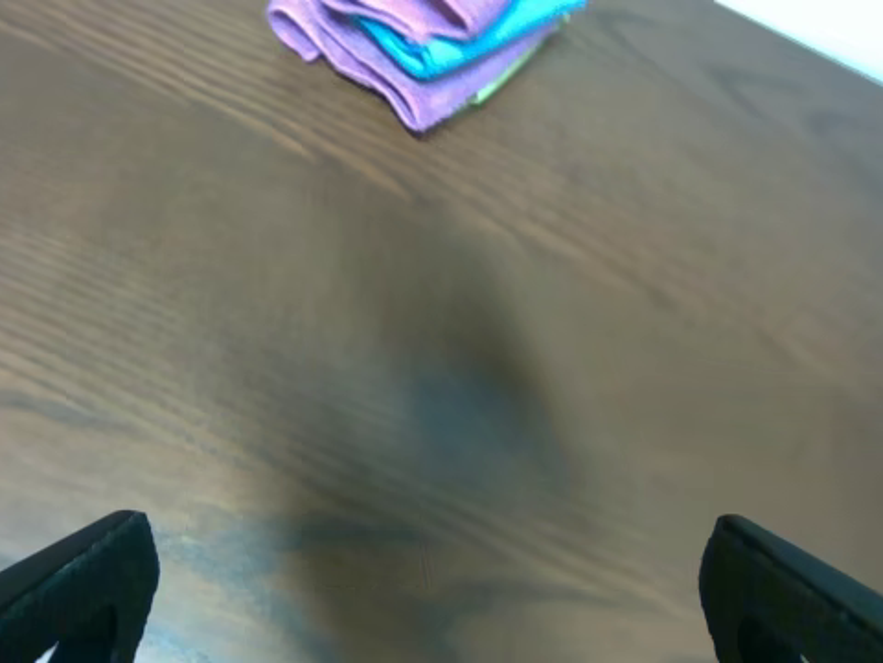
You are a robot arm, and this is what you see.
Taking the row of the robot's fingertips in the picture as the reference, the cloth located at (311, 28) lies above it.
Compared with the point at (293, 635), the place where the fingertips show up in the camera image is higher.
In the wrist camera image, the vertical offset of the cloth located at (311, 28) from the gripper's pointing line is 8 cm up.
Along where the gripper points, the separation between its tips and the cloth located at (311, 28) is 33 cm.
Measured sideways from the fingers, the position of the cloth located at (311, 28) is 7 cm to the left.
